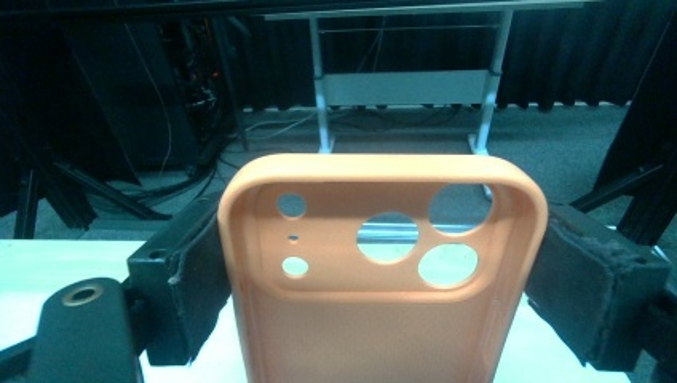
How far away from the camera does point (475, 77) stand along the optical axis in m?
1.527

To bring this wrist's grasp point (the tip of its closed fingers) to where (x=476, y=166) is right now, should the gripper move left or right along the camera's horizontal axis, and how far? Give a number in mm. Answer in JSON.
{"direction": "right", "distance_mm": 21}

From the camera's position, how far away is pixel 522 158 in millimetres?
1673

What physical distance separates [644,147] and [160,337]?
1370 mm

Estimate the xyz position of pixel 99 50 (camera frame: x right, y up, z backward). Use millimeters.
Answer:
(-795, 470, -1150)

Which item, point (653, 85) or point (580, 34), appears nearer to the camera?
point (653, 85)

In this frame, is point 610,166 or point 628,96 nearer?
point 610,166

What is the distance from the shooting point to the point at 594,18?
1746 millimetres

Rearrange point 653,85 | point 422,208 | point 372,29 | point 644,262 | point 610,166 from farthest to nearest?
point 372,29
point 610,166
point 653,85
point 422,208
point 644,262

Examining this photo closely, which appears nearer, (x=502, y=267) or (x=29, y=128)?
(x=502, y=267)

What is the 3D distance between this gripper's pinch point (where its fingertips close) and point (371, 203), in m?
0.030

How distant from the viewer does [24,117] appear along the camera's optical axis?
3.816ft

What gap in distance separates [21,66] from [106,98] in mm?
234

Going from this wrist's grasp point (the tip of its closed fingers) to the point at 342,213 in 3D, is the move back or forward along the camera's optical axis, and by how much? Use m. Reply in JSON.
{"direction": "back", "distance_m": 0.029}

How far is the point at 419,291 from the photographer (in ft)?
0.303

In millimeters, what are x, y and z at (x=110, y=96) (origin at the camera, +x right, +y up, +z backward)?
(-830, 345, -1260)

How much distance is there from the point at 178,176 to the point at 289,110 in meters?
0.842

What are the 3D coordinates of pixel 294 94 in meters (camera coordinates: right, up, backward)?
(-0.269, 0.597, -2.164)

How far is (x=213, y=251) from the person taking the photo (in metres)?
0.078

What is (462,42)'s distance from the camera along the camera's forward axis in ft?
5.489

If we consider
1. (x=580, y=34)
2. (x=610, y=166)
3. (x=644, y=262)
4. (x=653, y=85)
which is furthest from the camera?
(x=580, y=34)

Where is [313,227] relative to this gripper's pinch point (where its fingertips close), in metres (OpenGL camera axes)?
(-0.015, -0.002, 0.027)

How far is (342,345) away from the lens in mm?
100

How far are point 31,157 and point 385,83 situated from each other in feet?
4.557

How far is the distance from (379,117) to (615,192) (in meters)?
1.239

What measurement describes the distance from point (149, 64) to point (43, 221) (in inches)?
33.05

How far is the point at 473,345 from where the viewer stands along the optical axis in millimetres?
98
